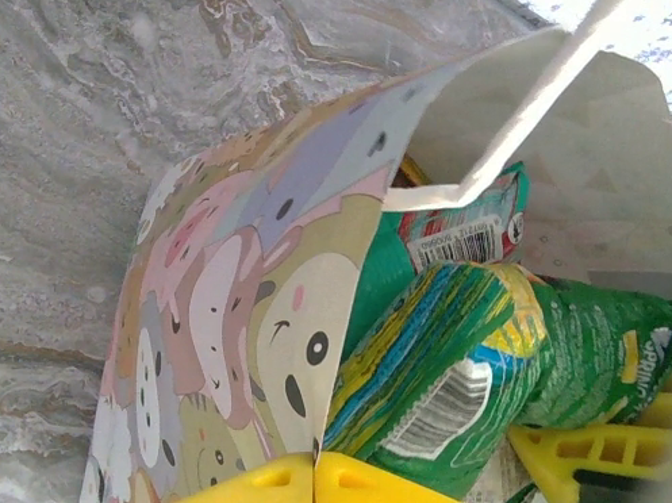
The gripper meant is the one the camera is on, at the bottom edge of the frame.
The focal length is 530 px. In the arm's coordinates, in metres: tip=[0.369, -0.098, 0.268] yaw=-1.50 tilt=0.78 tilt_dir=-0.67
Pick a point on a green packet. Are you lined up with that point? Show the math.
Green packet: pixel (480, 349)
Going straight down, the gripper lands at: (66, 378)
Error right in the image ≈ 0.066 m
Error up in the image ≈ 0.021 m
Image right, in the arm's axes = (cos(yaw), sin(yaw)) = (cos(-1.50), sin(-1.50)) = (0.071, -0.997)
Image up, in the arm's axes = (-sin(yaw), cos(yaw)) = (0.997, 0.071)
Move = error right × image right + error up × image up = 0.066 × (0.071, -0.997) + 0.021 × (0.997, 0.071) = (0.026, -0.064) m
Target = tip + move = (0.369, -0.098) + (0.026, -0.064) = (0.395, -0.162) m
Length of the move = √(0.026² + (-0.064)²) = 0.069 m
Lined up (within 0.02 m)? 0.069 ≥ 0.02, so no
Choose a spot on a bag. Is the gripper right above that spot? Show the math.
Bag: pixel (256, 234)
Going straight down, the gripper lands at: (66, 378)
Error right in the image ≈ 0.015 m
Error up in the image ≈ 0.053 m
Image right, in the arm's axes = (cos(yaw), sin(yaw)) = (cos(-1.50), sin(-1.50)) = (0.071, -0.997)
Image up, in the arm's axes = (-sin(yaw), cos(yaw)) = (0.997, 0.071)
Move = error right × image right + error up × image up = 0.015 × (0.071, -0.997) + 0.053 × (0.997, 0.071) = (0.054, -0.011) m
Target = tip + move = (0.369, -0.098) + (0.054, -0.011) = (0.423, -0.109) m
Length of the move = √(0.054² + (-0.011)²) = 0.055 m
Lined up (within 0.02 m)? 0.055 ≥ 0.02, so no
